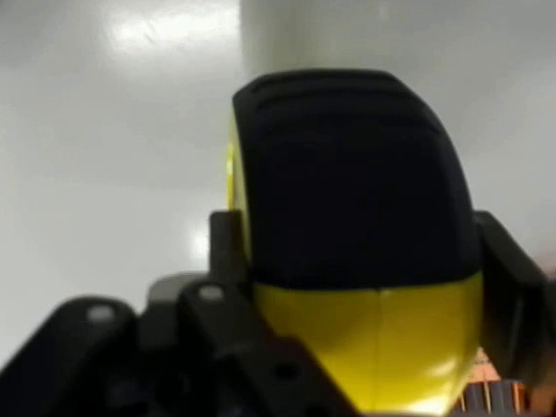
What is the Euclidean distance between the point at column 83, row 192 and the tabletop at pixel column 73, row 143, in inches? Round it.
roughly 1 inch

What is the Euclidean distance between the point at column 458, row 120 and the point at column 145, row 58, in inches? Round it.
roughly 4 inches

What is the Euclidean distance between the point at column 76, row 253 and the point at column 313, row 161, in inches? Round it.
roughly 6 inches

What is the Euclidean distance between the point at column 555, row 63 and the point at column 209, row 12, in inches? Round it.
roughly 4 inches

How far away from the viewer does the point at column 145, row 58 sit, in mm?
roughly 200 millimeters

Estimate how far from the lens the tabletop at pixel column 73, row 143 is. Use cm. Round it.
roughly 23 centimeters

